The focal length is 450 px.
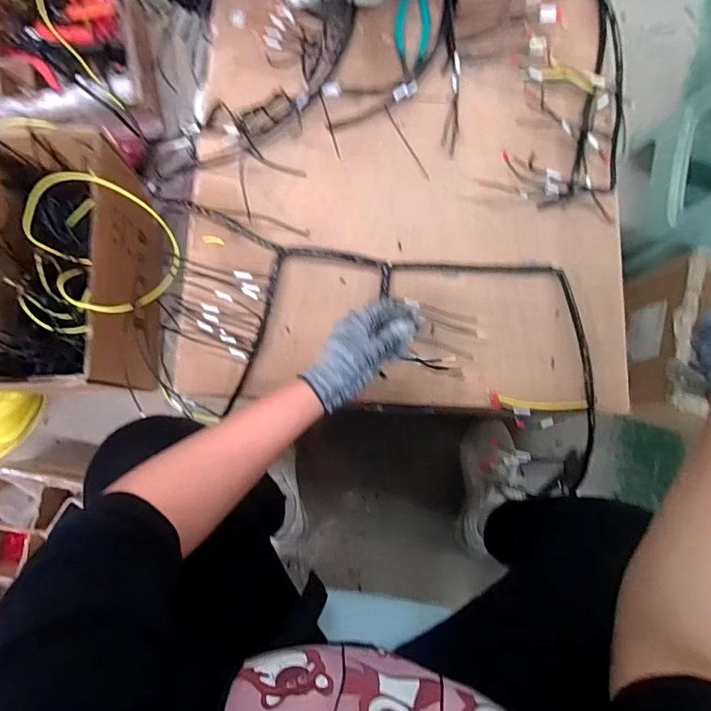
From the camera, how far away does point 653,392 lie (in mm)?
881

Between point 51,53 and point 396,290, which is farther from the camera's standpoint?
point 51,53

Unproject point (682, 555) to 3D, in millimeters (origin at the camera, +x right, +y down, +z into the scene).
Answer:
(257, 157, 356)

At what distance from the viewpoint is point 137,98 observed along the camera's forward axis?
34.34 inches

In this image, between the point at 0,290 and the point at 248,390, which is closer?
the point at 248,390

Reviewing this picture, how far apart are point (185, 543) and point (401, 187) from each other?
0.517 metres

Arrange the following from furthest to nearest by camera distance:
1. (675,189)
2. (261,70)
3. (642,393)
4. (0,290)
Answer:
(642,393) > (675,189) > (0,290) > (261,70)

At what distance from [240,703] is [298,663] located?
0.044 m

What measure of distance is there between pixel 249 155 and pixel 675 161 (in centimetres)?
76.3

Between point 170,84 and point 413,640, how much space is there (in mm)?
1140

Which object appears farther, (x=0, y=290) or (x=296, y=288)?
(x=0, y=290)

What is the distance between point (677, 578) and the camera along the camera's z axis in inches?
13.93

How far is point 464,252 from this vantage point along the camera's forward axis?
2.052 feet

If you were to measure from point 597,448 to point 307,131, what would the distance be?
79.5 centimetres

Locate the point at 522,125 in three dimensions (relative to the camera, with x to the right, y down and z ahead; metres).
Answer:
(0.249, -0.342, 0.674)

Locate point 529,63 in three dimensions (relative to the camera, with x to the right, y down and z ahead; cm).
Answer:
(25.2, -42.5, 65.9)

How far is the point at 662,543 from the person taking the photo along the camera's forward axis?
374 millimetres

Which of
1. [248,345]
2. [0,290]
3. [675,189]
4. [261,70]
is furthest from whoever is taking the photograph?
[675,189]

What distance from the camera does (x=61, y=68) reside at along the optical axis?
2.808ft

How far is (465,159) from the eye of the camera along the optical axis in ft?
2.135

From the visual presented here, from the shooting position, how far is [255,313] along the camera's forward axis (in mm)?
595

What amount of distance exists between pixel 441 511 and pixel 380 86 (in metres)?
0.718

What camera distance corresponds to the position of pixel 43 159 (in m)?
0.733
